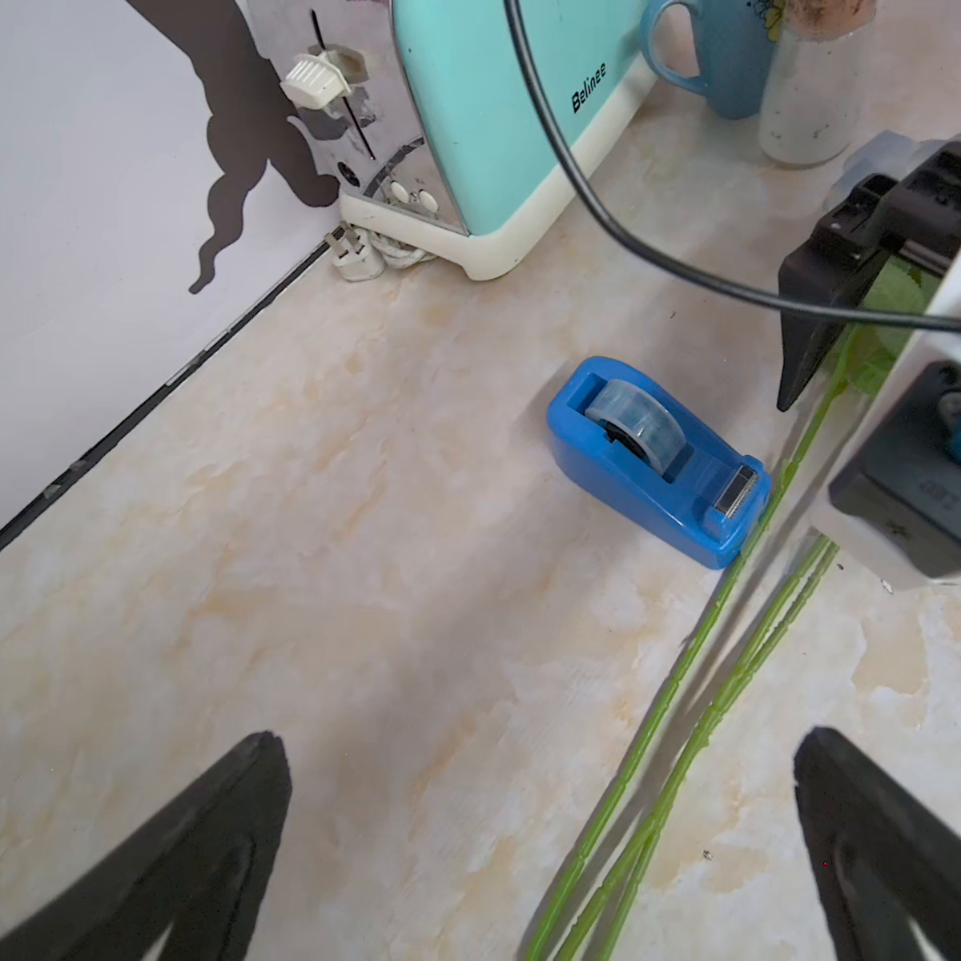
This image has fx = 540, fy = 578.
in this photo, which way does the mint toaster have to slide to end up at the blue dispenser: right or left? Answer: right
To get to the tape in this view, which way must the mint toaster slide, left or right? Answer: right
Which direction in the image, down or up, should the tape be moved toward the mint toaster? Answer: up
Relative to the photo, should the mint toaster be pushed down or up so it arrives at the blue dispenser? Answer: down
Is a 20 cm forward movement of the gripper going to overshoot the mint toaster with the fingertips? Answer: no
